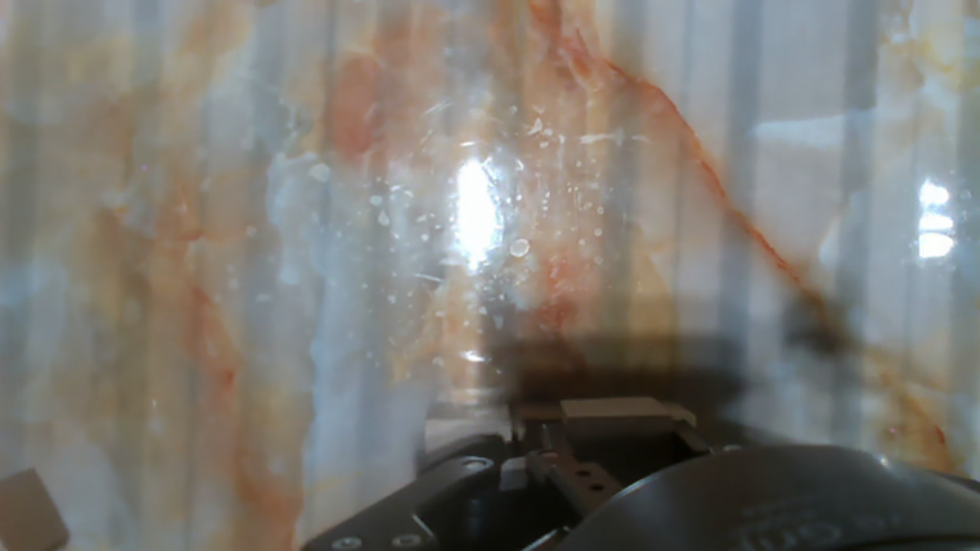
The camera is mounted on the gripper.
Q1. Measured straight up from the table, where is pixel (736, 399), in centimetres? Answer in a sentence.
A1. It's 0.0 centimeters up.

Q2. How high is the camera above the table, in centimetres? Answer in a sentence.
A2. It's 26.5 centimeters up.

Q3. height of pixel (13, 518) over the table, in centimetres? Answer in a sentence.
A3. It's 2.0 centimeters up.

